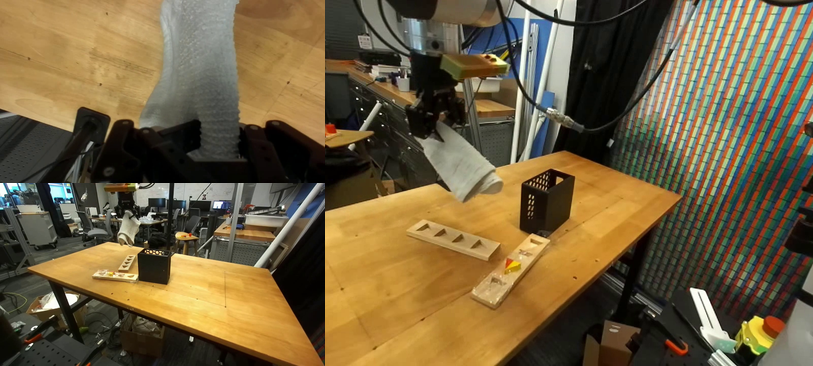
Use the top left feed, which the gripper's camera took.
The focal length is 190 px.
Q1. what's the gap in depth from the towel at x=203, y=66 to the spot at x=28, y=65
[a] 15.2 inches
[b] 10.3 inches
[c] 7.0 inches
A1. [b] 10.3 inches

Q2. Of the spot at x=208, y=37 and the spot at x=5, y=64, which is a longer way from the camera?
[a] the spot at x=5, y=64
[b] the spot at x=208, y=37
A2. [a] the spot at x=5, y=64

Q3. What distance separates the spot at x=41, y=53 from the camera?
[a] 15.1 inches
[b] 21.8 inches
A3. [a] 15.1 inches

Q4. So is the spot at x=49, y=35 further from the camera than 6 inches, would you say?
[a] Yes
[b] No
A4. [a] Yes

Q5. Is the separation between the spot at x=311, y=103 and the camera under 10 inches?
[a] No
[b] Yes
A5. [a] No

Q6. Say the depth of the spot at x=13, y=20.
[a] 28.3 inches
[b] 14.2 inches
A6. [b] 14.2 inches

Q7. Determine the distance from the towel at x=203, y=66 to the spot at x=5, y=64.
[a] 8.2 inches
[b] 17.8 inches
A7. [b] 17.8 inches

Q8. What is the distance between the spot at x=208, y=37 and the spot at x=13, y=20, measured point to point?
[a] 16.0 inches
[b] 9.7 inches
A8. [a] 16.0 inches

